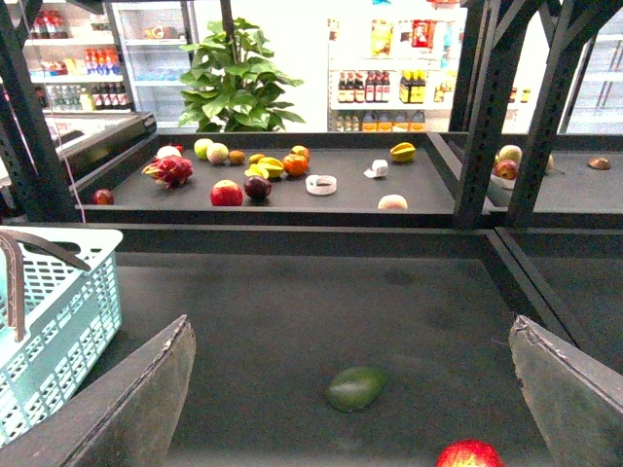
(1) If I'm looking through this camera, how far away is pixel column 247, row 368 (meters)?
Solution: ~0.637 meters.
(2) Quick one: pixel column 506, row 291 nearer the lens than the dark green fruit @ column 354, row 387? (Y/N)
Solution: N.
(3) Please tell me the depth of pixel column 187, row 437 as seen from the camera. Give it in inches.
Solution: ~21.2 inches.
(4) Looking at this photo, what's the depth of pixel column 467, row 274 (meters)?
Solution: ~0.846 meters.
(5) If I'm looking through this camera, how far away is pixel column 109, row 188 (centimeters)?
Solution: ~125.5 centimeters.
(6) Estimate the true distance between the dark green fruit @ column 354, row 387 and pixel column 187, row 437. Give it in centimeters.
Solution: ~24.5 centimeters.
